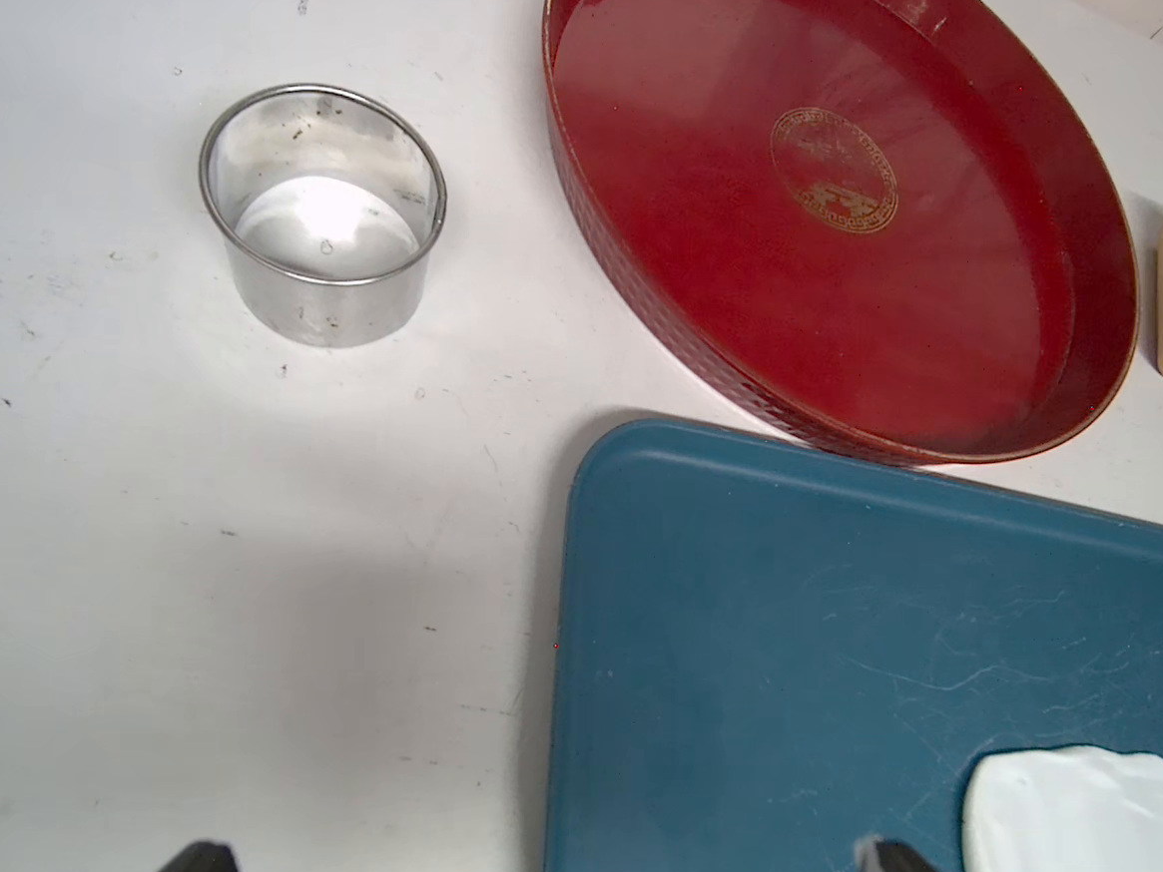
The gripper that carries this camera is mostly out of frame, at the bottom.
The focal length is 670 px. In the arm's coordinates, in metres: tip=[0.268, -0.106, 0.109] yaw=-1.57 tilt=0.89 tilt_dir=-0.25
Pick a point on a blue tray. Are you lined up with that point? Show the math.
Blue tray: at (751, 630)
Spot straight below the gripper: (446, 824)
Gap right in the picture ≈ 0.097 m
Gap up in the picture ≈ 0.054 m
Picture right, in the arm's axes = (cos(yaw), sin(yaw)) = (cos(-1.57), sin(-1.57)) = (0.001, -1.000)
Picture up, in the arm's axes = (-sin(yaw), cos(yaw)) = (1.000, 0.001)
Move = gap right × picture right + gap up × picture up = 0.097 × (0.001, -1.000) + 0.054 × (1.000, 0.001) = (0.054, -0.097) m
Goal = tip + move = (0.268, -0.106) + (0.054, -0.097) = (0.322, -0.203) m
Length of the move = √(0.054² + (-0.097)²) = 0.111 m
Lined up (within 0.02 m)? 0.111 ≥ 0.02, so no
